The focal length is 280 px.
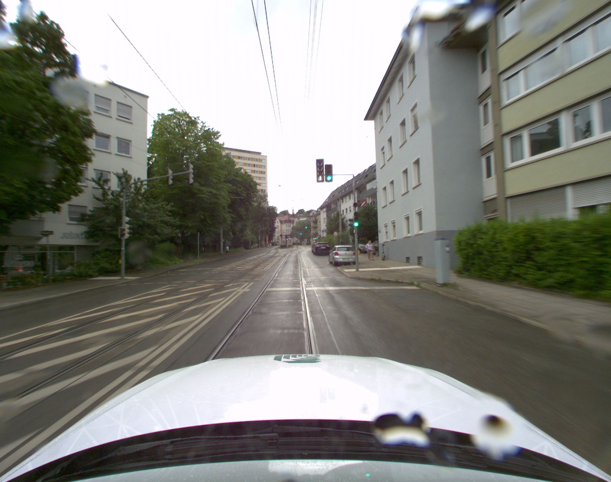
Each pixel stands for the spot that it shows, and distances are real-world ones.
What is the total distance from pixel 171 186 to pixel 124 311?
10.7 m

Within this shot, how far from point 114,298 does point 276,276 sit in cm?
744

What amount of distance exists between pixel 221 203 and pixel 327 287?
2489 cm

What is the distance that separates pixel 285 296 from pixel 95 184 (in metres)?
18.0

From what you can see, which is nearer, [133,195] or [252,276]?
[252,276]

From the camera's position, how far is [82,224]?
63.2 ft

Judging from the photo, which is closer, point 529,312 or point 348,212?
point 529,312

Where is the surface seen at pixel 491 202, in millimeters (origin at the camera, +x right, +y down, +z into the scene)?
(9259, -1868, 14707)

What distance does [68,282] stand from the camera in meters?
15.1

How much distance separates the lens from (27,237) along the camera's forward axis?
15.7 m

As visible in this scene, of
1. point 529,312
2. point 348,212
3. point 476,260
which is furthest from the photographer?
point 348,212

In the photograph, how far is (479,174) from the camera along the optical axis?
15.4 meters

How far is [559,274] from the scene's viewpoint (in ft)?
26.1

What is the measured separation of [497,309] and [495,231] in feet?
16.5

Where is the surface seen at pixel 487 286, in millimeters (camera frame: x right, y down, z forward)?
(5948, 1490, 9568)

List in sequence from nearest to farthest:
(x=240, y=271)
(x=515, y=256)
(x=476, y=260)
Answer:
(x=515, y=256)
(x=476, y=260)
(x=240, y=271)

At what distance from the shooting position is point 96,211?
64.9 ft

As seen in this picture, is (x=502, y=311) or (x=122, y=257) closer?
(x=502, y=311)

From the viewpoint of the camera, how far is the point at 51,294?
11731 mm

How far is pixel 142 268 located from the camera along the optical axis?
2197 centimetres

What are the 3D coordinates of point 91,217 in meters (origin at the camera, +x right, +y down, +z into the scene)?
(-15.22, -1.60, 19.43)

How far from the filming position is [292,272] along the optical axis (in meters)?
16.5

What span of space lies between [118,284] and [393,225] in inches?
731
